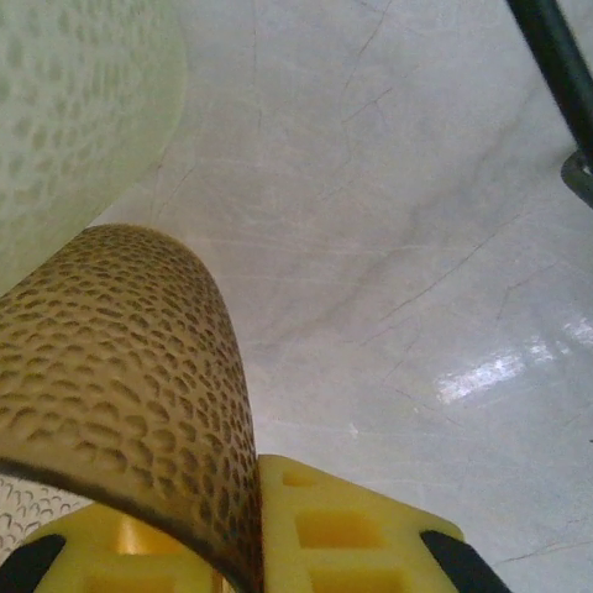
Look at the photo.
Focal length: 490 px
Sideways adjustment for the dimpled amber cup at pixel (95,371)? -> left: 1.9 centimetres
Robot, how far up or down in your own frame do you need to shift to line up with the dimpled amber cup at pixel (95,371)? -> up: 3.6 centimetres
